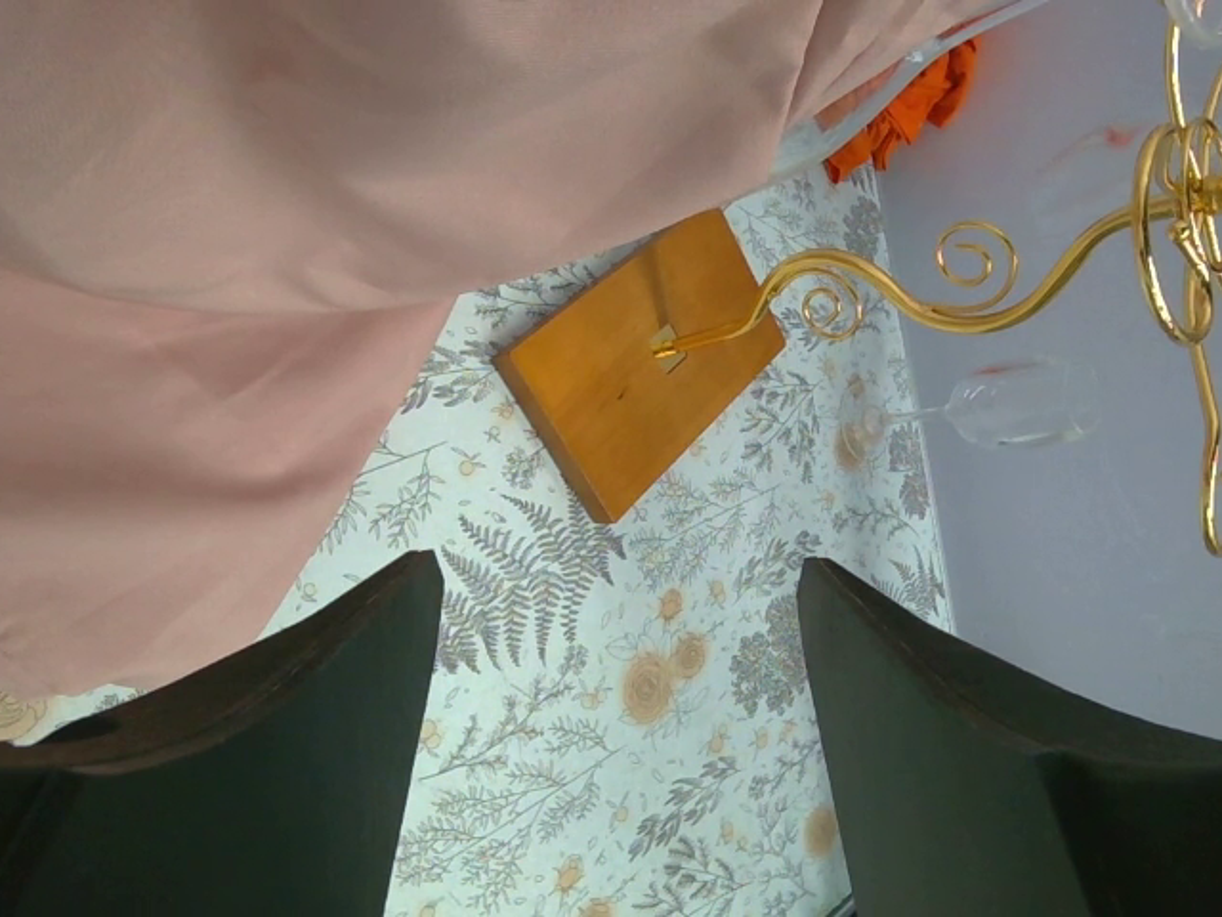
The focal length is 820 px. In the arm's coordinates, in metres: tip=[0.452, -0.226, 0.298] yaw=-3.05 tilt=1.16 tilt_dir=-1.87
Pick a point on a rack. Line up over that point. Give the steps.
Rack: at (1198, 191)
Spot straight below the gripper: (228, 572)
Offset right in the image ≈ 0.238 m
Offset up in the image ≈ 0.138 m
Image right, in the arm's axes = (cos(yaw), sin(yaw)) = (cos(-3.05), sin(-3.05)) = (-0.996, -0.091)
Image up, in the arm's axes = (-sin(yaw), cos(yaw)) = (0.091, -0.996)
Move = offset right × image right + offset up × image up = 0.238 × (-0.996, -0.091) + 0.138 × (0.091, -0.996) = (-0.224, -0.159) m
New position = tip + move = (0.452, -0.226) + (-0.224, -0.159) = (0.228, -0.385) m
Length of the move = √((-0.224)² + (-0.159)²) = 0.275 m
Lined up to begin with (within 0.02 m)? 0.275 ≥ 0.02, so no
